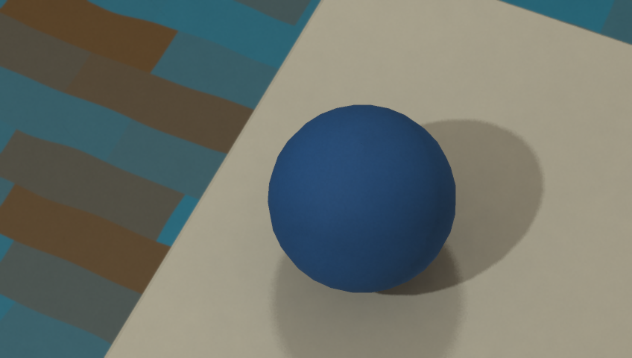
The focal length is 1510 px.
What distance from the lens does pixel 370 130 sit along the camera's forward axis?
51.3 cm

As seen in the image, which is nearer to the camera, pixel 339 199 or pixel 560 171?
pixel 339 199

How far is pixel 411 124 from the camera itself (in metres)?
0.525

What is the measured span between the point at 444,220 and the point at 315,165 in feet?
0.162

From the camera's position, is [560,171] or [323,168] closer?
[323,168]

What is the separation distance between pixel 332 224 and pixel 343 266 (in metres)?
0.017

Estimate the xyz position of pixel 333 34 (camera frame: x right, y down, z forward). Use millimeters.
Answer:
(7, -59, 618)

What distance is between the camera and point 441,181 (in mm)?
518

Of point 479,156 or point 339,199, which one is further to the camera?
point 479,156

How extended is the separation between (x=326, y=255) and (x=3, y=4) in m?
1.244

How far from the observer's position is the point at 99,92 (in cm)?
161.2

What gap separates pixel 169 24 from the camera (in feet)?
5.430

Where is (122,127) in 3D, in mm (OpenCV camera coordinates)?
(-203, -54, 1586)

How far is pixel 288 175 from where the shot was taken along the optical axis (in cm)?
51.7

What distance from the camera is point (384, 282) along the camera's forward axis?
52.1 cm

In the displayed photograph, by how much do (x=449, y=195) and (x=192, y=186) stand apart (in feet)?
3.396

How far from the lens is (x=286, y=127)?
59.6 cm

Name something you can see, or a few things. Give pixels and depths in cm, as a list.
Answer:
- ball [361,198]: 50.3 cm
